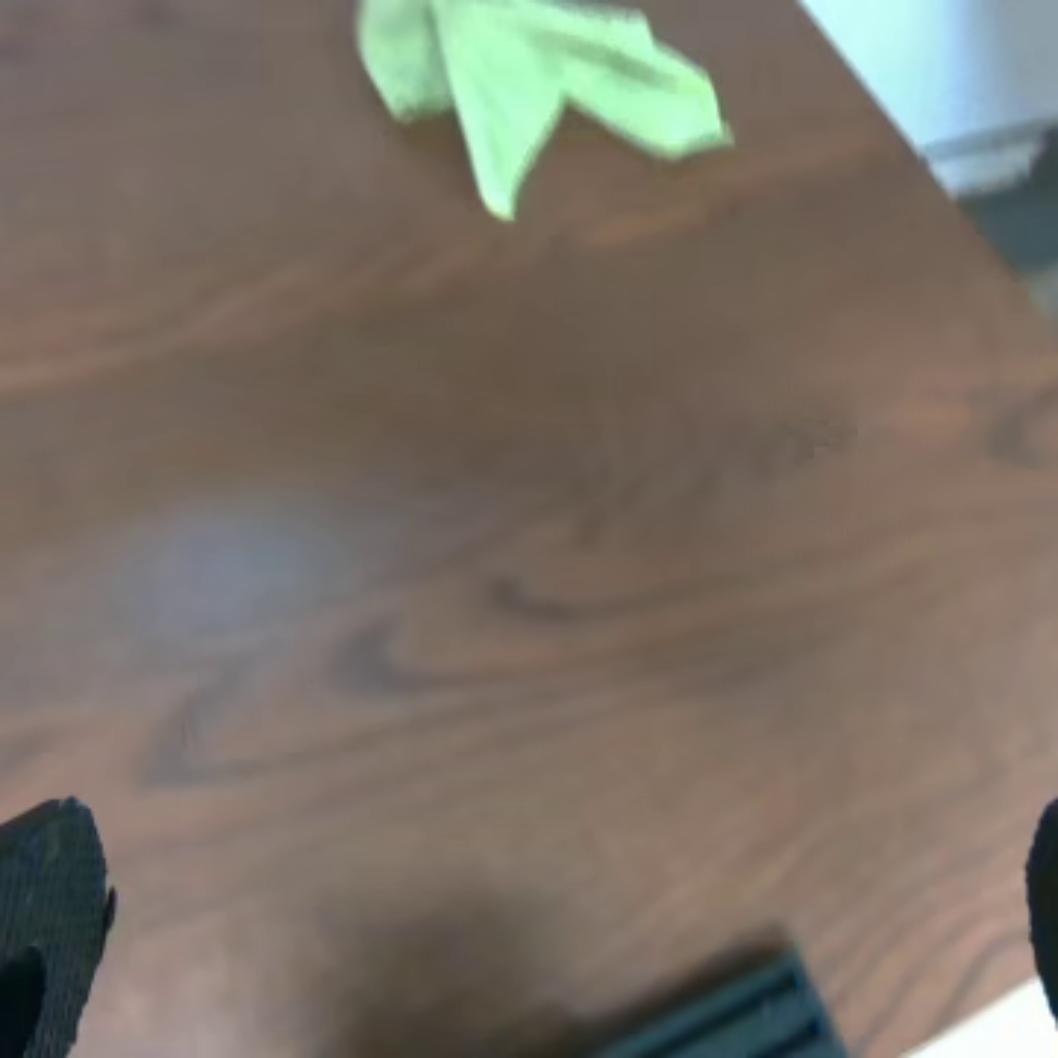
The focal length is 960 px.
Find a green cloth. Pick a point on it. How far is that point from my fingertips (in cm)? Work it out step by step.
Where the fingertips would meet: pixel (547, 875), depth ≈ 9.5 cm
Green cloth: pixel (495, 60), depth ≈ 58.5 cm
Ahead = object depth - fingertip depth = 58.5 - 9.5 = 49.0 cm
Right of the fingertips ≈ -3.3 cm
Down from the fingertips ≈ -32.1 cm
Straight-line distance = √(ahead² + right² + down²) = √(49.0² + (-3.3)² + (-32.1)²) = 58.7 cm
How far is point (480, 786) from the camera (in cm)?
43.1
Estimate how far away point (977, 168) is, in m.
1.458
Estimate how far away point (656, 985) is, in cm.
40.4
